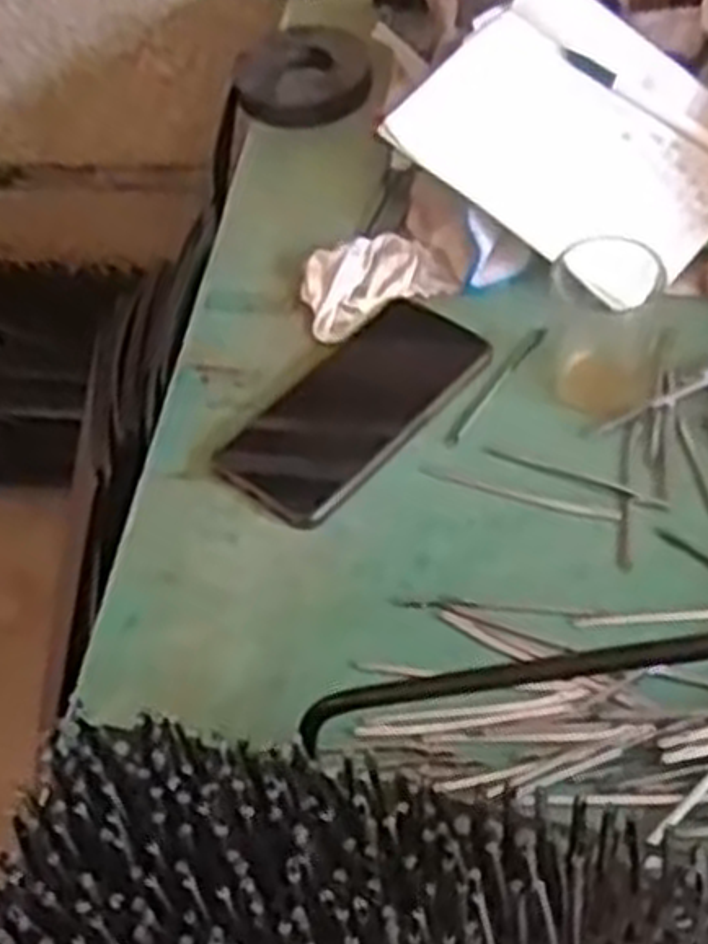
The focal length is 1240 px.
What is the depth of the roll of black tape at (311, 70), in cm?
86.8
